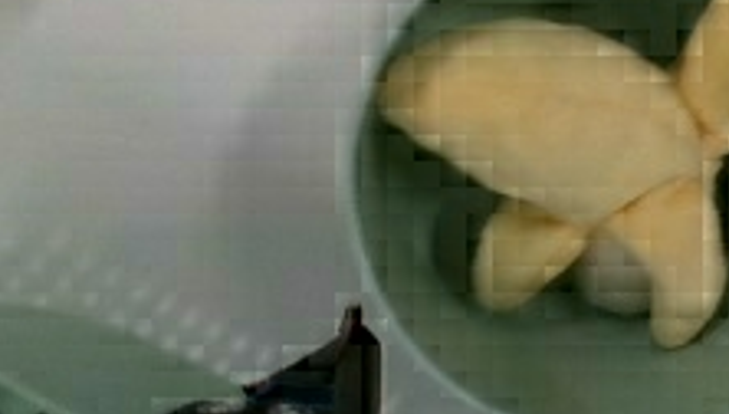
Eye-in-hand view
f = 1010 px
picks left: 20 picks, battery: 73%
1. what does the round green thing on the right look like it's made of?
smooth plastic or ceramic
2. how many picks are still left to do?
20 picks
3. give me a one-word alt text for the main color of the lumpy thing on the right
yellow
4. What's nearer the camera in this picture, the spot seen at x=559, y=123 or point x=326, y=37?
the spot seen at x=559, y=123
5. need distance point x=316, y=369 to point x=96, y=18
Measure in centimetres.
19.3 centimeters
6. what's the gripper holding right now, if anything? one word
nothing
